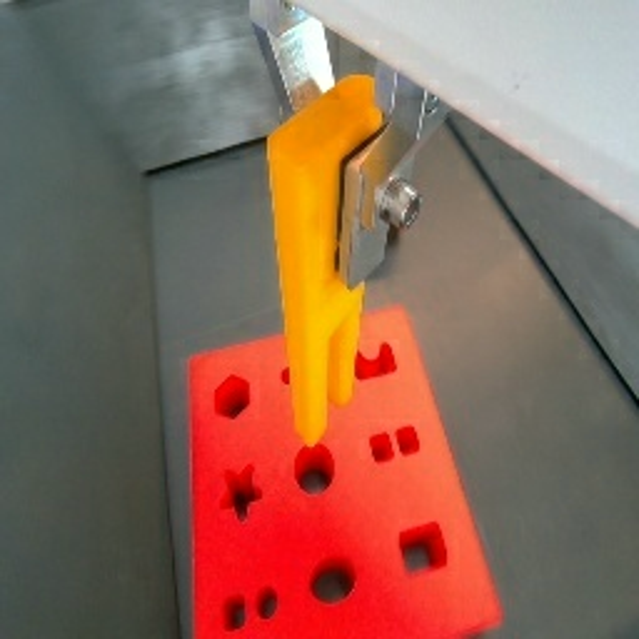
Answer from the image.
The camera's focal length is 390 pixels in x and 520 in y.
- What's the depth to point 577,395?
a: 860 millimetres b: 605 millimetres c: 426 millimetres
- c
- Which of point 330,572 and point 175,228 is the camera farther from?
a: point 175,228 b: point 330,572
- a
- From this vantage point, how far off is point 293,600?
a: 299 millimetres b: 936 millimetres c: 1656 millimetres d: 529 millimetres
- a
